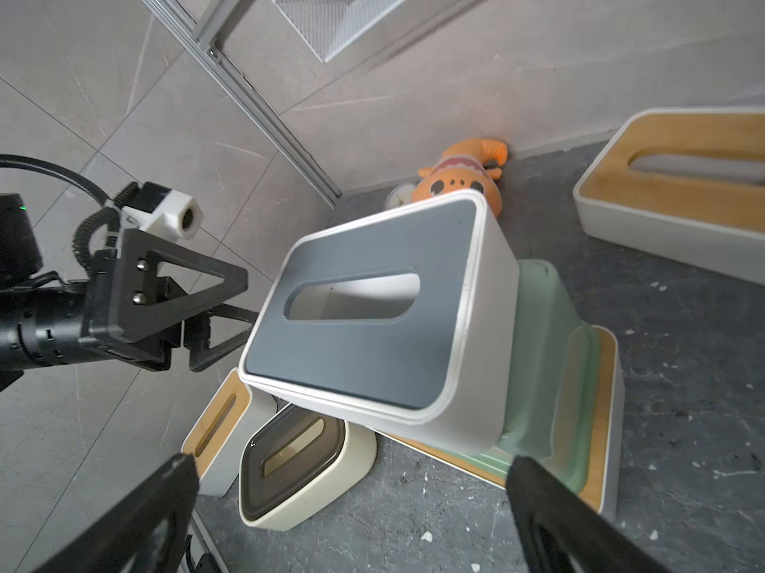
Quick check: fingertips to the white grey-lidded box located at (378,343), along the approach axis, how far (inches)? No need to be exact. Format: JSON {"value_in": 3}
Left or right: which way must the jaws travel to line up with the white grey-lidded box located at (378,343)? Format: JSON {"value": "right"}
